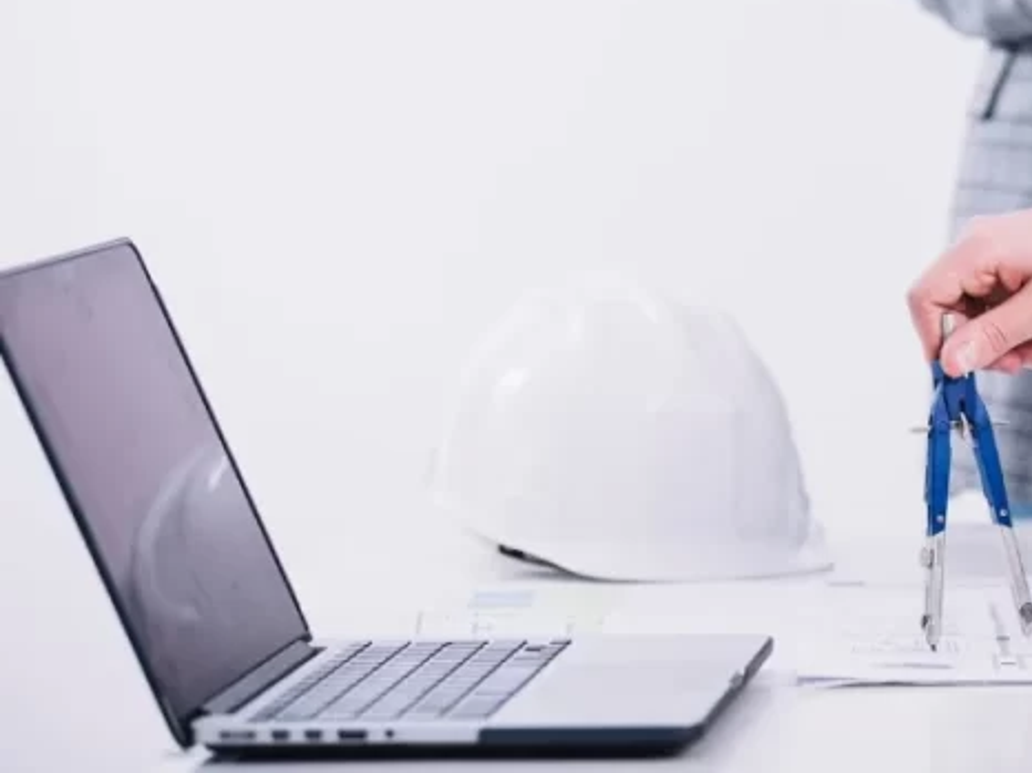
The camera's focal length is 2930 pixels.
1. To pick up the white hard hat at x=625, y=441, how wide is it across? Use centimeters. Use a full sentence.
The real width of the white hard hat at x=625, y=441 is roughly 23.7 cm.
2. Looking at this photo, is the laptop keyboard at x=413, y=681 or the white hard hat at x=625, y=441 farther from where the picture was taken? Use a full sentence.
Comparing the laptop keyboard at x=413, y=681 with the white hard hat at x=625, y=441, the object at greater depth is the white hard hat.
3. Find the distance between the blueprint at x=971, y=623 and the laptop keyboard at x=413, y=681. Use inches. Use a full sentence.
The laptop keyboard at x=413, y=681 lies at a distance from the blueprint at x=971, y=623 of about 13.2 in.
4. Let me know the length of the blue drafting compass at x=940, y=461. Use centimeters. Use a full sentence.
Judging from the image, the blue drafting compass at x=940, y=461 is about 18.4 cm long.
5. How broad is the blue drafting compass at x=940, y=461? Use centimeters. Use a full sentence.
The blue drafting compass at x=940, y=461 is approximately 4.2 cm in width.
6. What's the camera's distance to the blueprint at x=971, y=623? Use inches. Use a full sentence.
From where the picture was taken, the blueprint at x=971, y=623 is about 64.6 in away.
